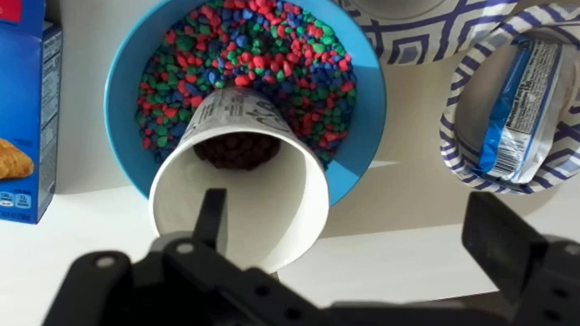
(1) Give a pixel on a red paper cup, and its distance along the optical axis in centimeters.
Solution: not in this picture
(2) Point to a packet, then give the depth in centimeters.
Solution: column 526, row 110, 34.3 centimeters
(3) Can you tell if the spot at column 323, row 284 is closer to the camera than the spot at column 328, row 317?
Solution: no
